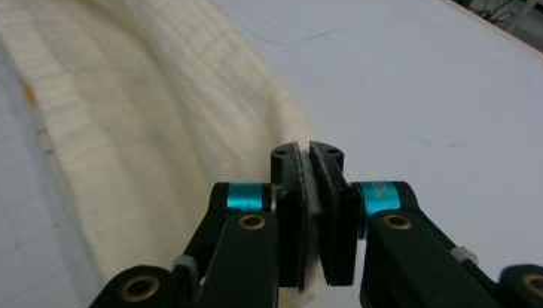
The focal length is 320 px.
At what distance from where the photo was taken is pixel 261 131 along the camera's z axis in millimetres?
128

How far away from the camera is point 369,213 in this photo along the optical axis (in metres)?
0.077

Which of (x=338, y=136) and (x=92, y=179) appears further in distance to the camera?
(x=338, y=136)

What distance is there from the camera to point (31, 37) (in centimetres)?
19.5

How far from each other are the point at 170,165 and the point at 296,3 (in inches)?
7.83

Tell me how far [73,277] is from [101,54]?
13.6cm

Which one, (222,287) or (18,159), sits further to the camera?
(18,159)

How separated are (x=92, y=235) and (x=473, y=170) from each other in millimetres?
208

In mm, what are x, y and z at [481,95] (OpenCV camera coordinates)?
(159, -44, 245)

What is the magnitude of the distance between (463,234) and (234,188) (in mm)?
140

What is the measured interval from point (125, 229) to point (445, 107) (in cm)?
21.7

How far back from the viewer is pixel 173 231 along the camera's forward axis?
0.140m

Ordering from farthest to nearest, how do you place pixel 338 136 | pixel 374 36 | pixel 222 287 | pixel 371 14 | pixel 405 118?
pixel 371 14 → pixel 374 36 → pixel 405 118 → pixel 338 136 → pixel 222 287

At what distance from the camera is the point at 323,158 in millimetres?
91

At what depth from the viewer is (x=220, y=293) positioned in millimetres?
49

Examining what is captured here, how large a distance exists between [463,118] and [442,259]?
0.202 m

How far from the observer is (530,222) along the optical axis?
17.8 centimetres

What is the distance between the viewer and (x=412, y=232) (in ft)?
0.215

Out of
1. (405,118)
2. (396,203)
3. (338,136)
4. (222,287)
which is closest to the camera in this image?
(222,287)

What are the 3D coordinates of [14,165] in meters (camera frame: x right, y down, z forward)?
(-0.118, 0.005, 0.147)

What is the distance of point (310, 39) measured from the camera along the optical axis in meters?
0.253

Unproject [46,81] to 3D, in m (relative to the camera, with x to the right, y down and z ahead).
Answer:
(-0.123, -0.040, 0.176)

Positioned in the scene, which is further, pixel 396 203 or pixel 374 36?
pixel 374 36
